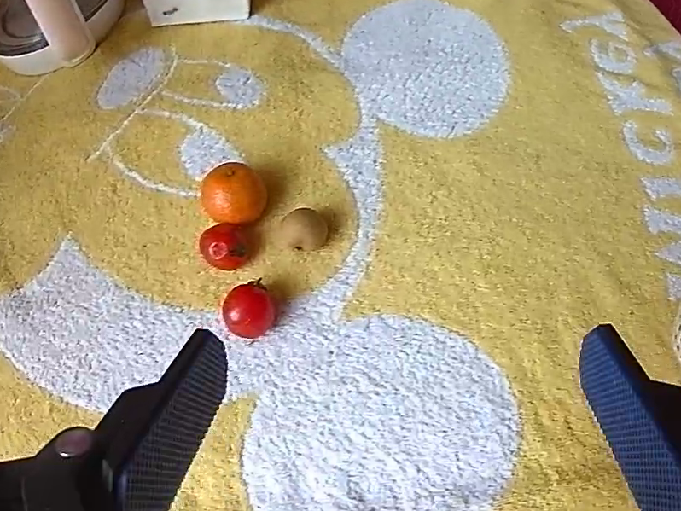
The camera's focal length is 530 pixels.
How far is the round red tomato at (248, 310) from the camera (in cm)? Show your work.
Actual size ≈ 2.9 cm
Opposite edges: (233, 289), (265, 332)
Size in the image = √((265 - 233)² + (332 - 289)²) = 54 px
Distance = focal length · actual size / size in the image = 530 · 2.9 / 54 = 28.5 cm
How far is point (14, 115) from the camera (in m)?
0.348
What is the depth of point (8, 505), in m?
0.057
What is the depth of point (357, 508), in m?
0.234
